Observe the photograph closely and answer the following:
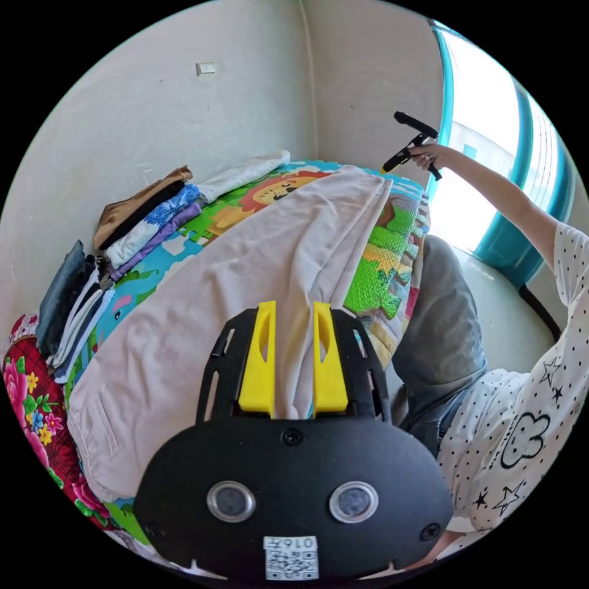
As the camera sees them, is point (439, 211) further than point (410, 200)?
Yes

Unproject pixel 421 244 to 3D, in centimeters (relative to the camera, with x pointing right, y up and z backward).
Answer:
(30.8, 13.5, -34.3)

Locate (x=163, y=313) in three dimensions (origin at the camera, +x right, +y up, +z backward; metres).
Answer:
(-0.254, -0.026, -0.276)

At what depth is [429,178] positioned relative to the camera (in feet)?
3.25

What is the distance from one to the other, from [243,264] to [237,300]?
0.275 ft

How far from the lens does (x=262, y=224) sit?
0.39m

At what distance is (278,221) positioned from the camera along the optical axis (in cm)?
38.4

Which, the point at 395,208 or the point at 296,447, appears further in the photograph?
the point at 395,208

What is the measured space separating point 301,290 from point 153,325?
0.937 feet

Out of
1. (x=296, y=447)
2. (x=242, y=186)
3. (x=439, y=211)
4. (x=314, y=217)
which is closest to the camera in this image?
(x=296, y=447)

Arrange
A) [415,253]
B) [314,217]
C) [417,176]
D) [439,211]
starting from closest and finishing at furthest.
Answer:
[415,253], [314,217], [417,176], [439,211]

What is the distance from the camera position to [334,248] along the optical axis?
31.8 centimetres

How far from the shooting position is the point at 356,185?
1.532ft

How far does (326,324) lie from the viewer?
0.10m

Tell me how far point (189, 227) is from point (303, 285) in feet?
1.59

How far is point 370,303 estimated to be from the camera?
25.3 centimetres

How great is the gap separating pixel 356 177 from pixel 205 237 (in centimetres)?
55.1

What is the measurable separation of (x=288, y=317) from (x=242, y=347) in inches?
6.21

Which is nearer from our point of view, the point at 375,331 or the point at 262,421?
the point at 262,421

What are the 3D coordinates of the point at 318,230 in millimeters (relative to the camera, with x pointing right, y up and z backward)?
(48, 145, -348)

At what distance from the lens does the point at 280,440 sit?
0.04 metres

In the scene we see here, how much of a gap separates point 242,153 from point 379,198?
96.5 cm

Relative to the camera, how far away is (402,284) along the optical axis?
0.28 m
